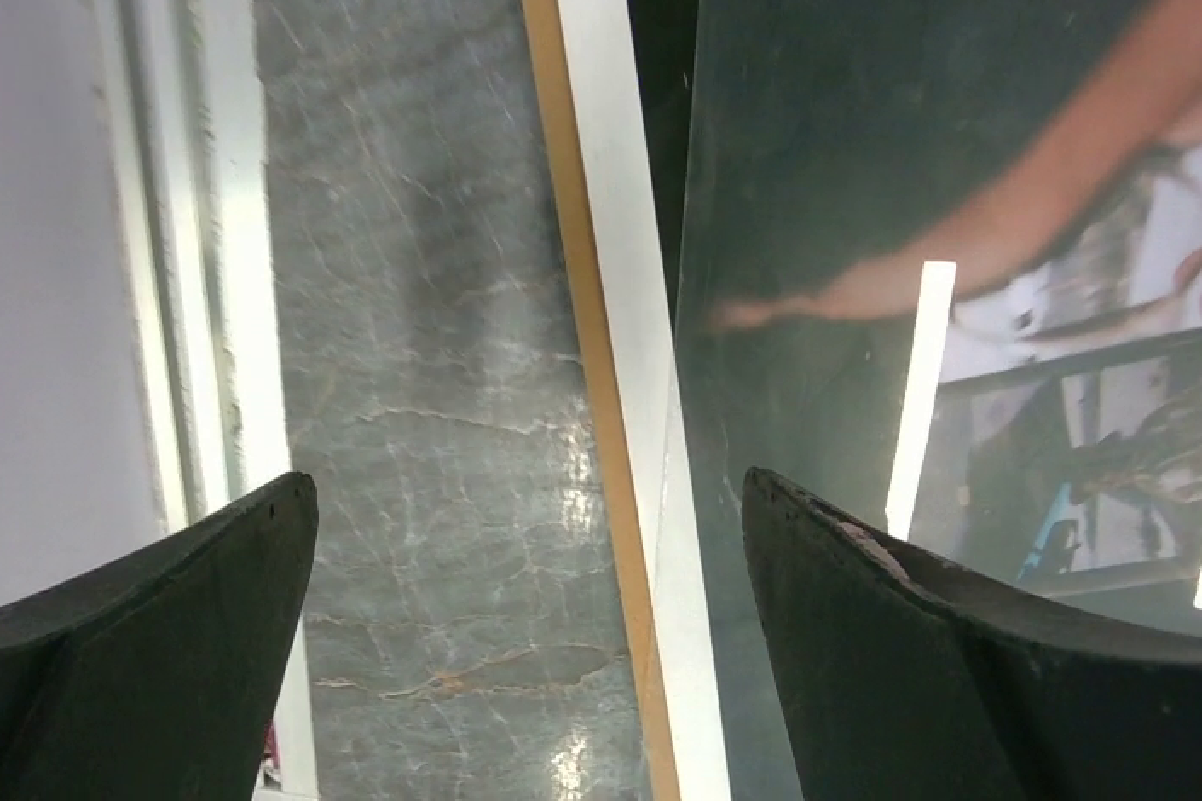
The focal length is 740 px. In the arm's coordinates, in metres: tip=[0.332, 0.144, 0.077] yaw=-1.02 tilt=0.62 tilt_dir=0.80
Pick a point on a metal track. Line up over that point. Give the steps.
Metal track: at (193, 239)
Spot straight below the gripper: (568, 392)
Offset right in the picture ≈ -0.126 m
Offset up in the picture ≈ 0.042 m
Picture right, in the arm's axes = (cos(yaw), sin(yaw)) = (cos(-1.02), sin(-1.02)) = (0.523, -0.852)
Picture up, in the arm's axes = (-sin(yaw), cos(yaw)) = (0.852, 0.523)
Move = offset right · picture right + offset up · picture up = -0.126 · (0.523, -0.852) + 0.042 · (0.852, 0.523) = (-0.030, 0.129) m
New position = tip + move = (0.332, 0.144) + (-0.030, 0.129) = (0.302, 0.273) m
Distance to move = √((-0.030)² + 0.129²) = 0.132 m
Lined up already (within 0.02 m)? 0.132 ≥ 0.02, so no
